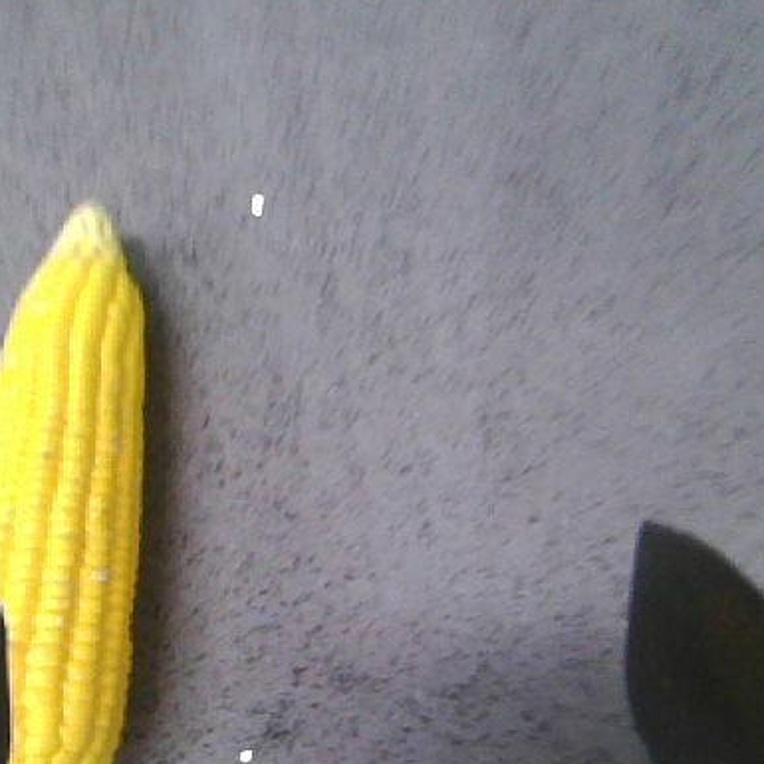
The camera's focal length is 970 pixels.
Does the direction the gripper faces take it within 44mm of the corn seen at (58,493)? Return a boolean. false
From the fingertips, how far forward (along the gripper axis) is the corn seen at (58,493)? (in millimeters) 129mm
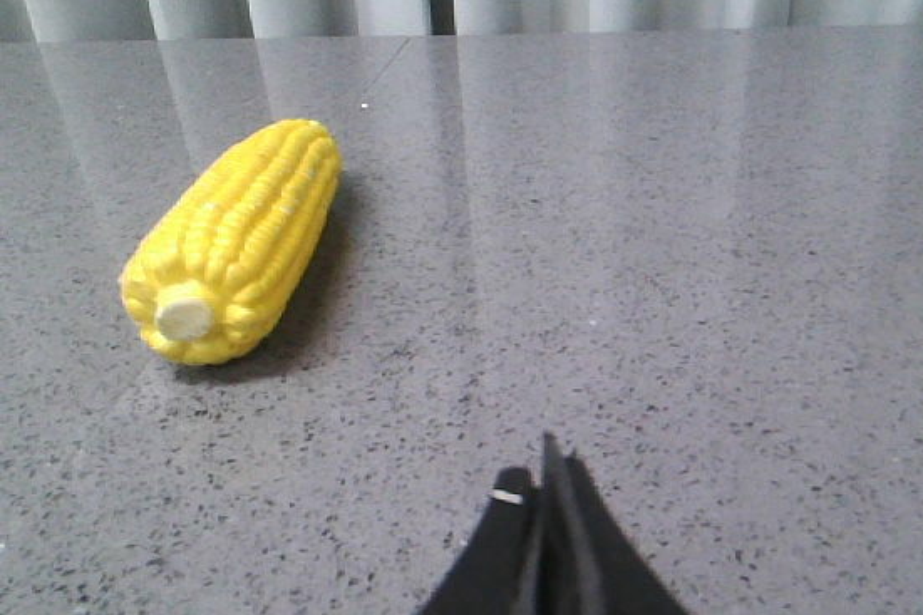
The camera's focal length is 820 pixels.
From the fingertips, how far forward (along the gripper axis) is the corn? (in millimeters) 148mm
